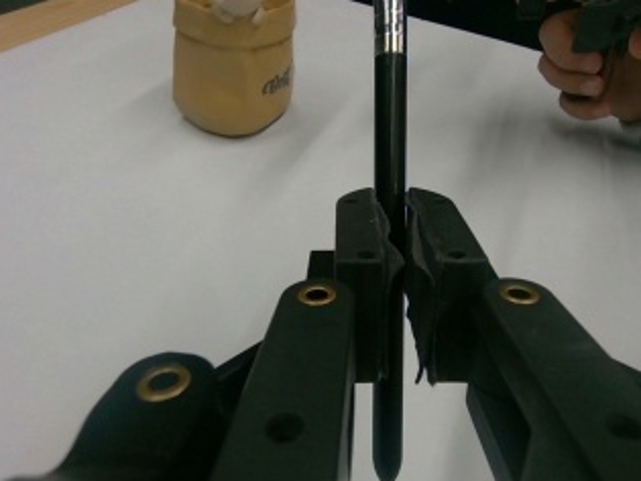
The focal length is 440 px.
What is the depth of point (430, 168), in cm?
30.8
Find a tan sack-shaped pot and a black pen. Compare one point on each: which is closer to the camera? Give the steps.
Tan sack-shaped pot: pixel (232, 51), depth ≈ 25.9 cm
Black pen: pixel (393, 200), depth ≈ 9.5 cm
Compare the depths: 9.5 < 25.9
Closer: black pen
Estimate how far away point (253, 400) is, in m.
0.054
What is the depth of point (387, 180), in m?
0.094
